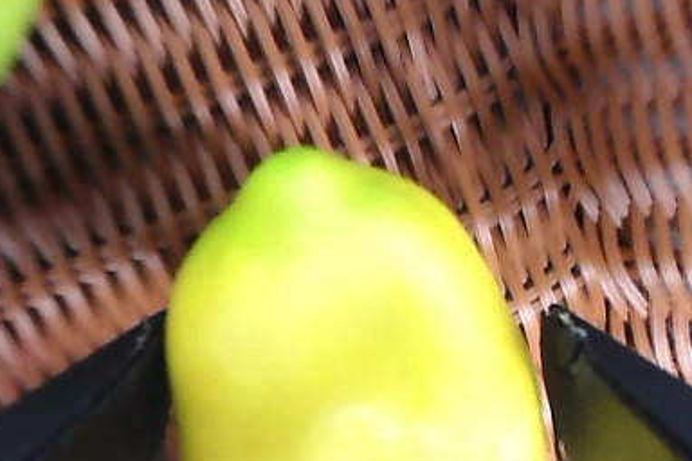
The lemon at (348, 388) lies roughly 0.025 m from the fingertips.
